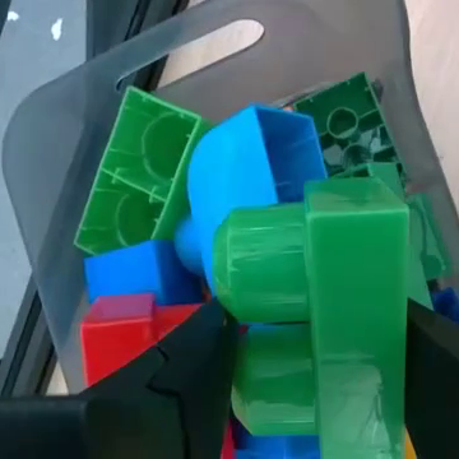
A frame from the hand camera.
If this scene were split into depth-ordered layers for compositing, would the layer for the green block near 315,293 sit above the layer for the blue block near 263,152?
yes

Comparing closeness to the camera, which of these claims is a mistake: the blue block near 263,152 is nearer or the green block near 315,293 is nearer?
the blue block is nearer

